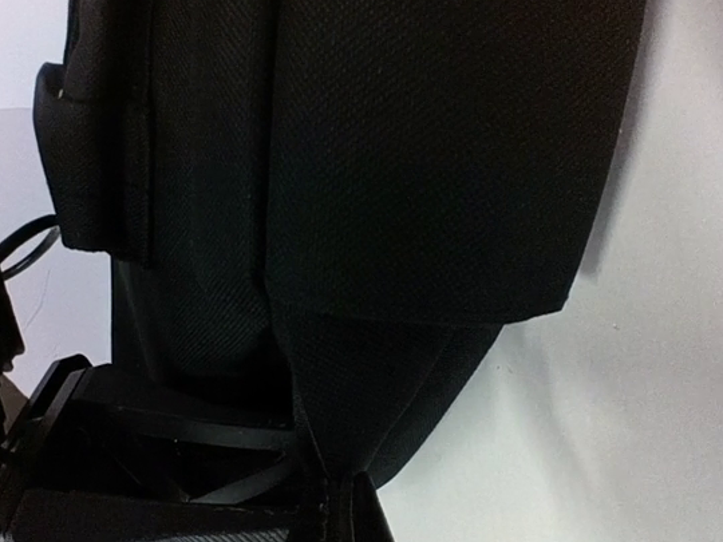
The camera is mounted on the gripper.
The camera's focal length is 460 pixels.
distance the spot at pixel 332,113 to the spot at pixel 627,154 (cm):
7.0
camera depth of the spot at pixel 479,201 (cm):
7.6
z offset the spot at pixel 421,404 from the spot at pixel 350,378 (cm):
2.0
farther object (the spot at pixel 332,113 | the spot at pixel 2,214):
spot at pixel 2,214
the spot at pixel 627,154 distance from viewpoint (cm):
9.3
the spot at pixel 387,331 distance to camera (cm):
9.2
